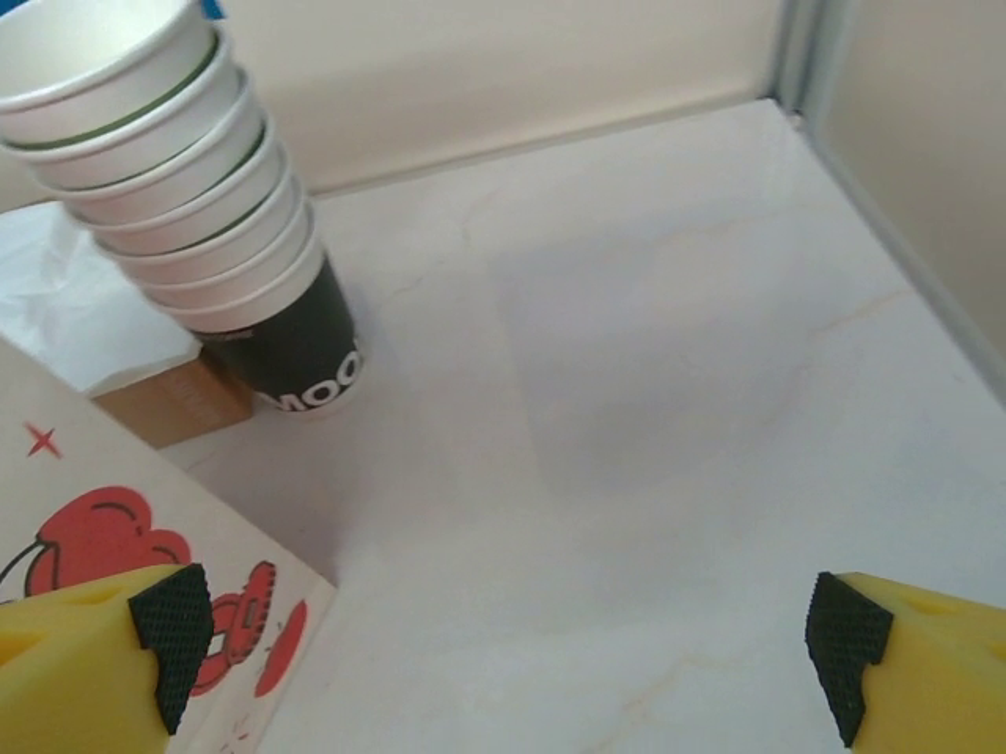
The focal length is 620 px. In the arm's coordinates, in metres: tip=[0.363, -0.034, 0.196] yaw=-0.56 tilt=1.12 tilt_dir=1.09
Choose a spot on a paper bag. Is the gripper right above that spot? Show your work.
Paper bag: pixel (96, 506)
Where the gripper would land: (581, 745)
Error right in the picture ≈ -0.120 m
Error up in the picture ≈ 0.041 m
Picture right, in the arm's axes = (cos(yaw), sin(yaw)) = (cos(-0.56), sin(-0.56)) = (0.847, -0.531)
Picture up, in the arm's axes = (-sin(yaw), cos(yaw)) = (0.531, 0.847)
Move = error right · picture right + error up · picture up = -0.120 · (0.847, -0.531) + 0.041 · (0.531, 0.847) = (-0.080, 0.098) m
Target = tip + move = (0.363, -0.034) + (-0.080, 0.098) = (0.283, 0.064) m
Length of the move = √((-0.080)² + 0.098²) = 0.127 m
Lined up (within 0.02 m)? 0.127 ≥ 0.02, so no
